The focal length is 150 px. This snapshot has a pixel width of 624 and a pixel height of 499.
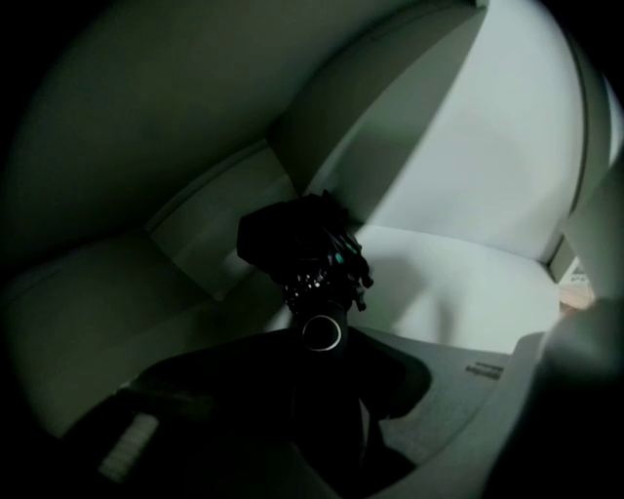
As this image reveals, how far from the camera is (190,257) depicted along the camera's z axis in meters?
0.197

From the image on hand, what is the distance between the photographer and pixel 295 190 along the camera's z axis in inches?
10.98

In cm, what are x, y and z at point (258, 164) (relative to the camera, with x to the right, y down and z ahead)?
(-9.9, -15.6, 23.3)

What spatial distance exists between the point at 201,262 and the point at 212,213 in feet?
0.268

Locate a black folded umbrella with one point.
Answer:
[297, 249]

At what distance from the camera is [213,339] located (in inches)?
5.71

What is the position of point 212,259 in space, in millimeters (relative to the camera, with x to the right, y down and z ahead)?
(-170, 14, 216)

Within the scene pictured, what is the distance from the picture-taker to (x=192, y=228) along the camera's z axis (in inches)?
7.59

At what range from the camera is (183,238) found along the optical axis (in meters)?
0.187

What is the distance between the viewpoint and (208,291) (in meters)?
0.218

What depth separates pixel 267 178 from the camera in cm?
24.6

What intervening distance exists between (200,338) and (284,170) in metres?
0.298

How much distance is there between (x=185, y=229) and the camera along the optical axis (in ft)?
0.614
